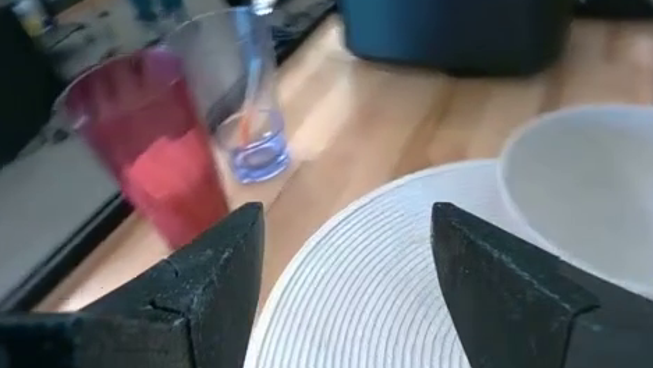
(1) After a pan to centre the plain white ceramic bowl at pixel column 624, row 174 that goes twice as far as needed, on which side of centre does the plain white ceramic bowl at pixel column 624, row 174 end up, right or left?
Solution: left
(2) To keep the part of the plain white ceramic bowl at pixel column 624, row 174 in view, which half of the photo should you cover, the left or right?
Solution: left
